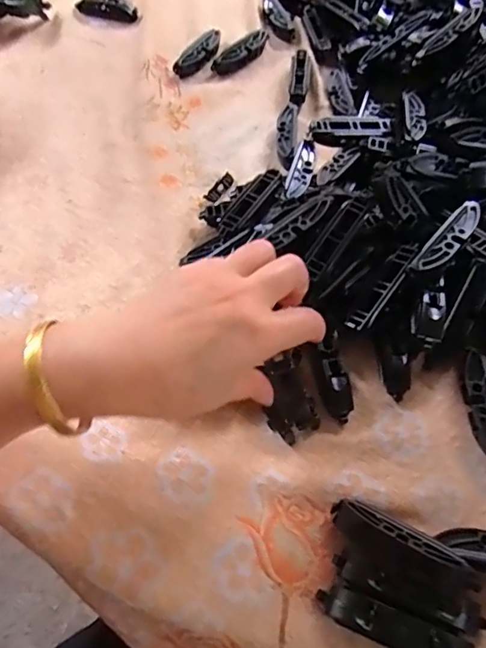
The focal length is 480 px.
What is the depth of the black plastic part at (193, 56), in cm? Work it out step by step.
Edge pixels: (176, 75), (220, 31)
Physical size ≈ 6.6 cm
Apparent size = √((220 - 176)² + (75 - 31)²) = 62 px
Distance from the camera = focal length × physical size / apparent size = 480 × 6.6 / 62 = 51.1 cm
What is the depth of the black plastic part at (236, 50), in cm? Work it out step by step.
Edge pixels: (213, 72), (268, 34)
Physical size ≈ 7.2 cm
Apparent size = √((268 - 213)² + (72 - 34)²) = 67 px
Distance from the camera = focal length × physical size / apparent size = 480 × 7.2 / 67 = 51.6 cm
